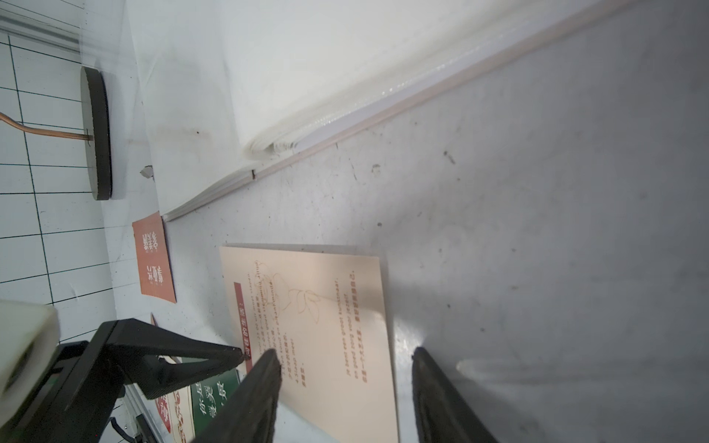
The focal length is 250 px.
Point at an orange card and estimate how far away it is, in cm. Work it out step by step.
Position in the image: (149, 231)
Opposite edges: (145, 218), (158, 297)
Size in pixels = sqrt((158 - 145)^2 + (297 - 218)^2) = 80 px
True size ≈ 9.9 cm
Distance = focal length * true size / size in pixels = 250 * 9.9 / 80 = 30.9 cm
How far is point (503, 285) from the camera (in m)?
0.07
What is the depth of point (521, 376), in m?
0.07
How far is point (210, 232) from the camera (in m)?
0.20
